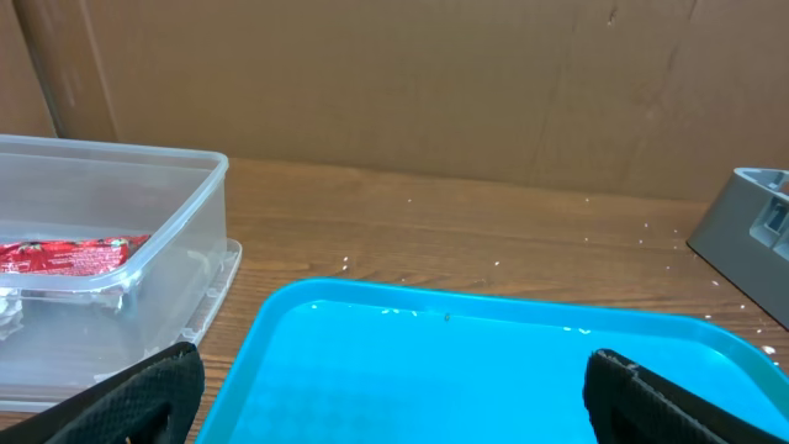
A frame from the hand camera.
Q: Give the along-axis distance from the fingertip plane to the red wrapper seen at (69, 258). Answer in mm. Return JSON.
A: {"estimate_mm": 196}
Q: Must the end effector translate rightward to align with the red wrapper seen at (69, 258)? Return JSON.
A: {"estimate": false}
